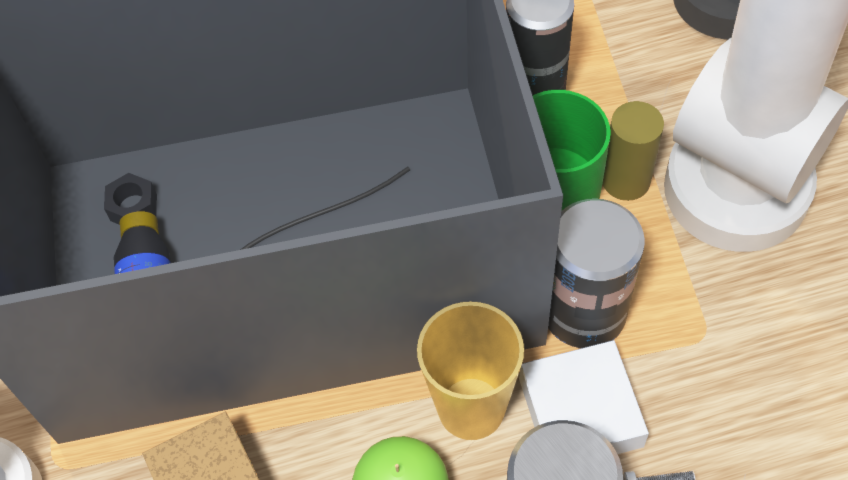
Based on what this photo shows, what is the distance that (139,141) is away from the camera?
40.16 inches

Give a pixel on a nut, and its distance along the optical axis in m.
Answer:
(125, 191), 0.999 m

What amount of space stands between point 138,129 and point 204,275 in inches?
12.43

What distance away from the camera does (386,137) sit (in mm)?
1026

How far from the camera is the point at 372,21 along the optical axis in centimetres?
94.8

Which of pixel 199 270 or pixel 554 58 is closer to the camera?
pixel 199 270

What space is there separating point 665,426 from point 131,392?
393 millimetres

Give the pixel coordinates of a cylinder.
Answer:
[632,150]

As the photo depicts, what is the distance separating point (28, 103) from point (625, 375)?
51.4 cm

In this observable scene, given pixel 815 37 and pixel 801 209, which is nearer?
pixel 815 37

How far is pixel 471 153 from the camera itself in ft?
3.329

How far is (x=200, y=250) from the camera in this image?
38.51 inches

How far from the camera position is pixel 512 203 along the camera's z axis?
73.4 centimetres

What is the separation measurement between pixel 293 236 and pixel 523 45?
0.797 feet

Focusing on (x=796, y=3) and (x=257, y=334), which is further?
(x=257, y=334)

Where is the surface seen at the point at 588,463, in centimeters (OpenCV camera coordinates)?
(10.6, 14.3, 76.4)

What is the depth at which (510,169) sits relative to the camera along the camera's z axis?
0.891 metres

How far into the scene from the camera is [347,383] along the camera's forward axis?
91.3cm

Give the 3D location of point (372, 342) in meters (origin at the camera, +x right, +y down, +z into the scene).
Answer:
(-0.037, 0.074, 0.860)
